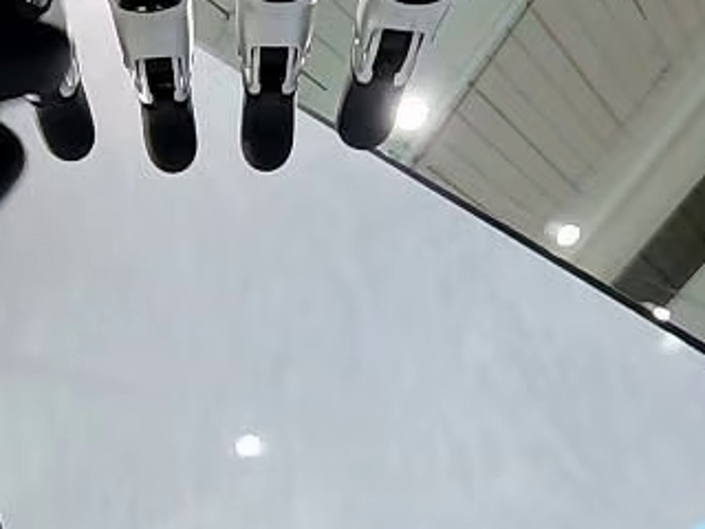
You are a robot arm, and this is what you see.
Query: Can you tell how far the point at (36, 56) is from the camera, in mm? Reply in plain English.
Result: From where the picture was taken, the point at (36, 56) is about 58 millimetres away.
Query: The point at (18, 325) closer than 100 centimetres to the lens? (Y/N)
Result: Y
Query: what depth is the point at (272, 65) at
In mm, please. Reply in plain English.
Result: Along the camera's viewing axis, the point at (272, 65) is 184 millimetres out.
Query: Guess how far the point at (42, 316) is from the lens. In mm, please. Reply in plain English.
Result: Along the camera's viewing axis, the point at (42, 316) is 715 millimetres out.
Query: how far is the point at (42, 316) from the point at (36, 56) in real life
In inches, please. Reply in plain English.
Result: From the point at (36, 56) to the point at (42, 316) it is 28.7 inches.
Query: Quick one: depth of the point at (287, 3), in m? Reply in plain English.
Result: The distance from the camera to the point at (287, 3) is 0.147 metres.
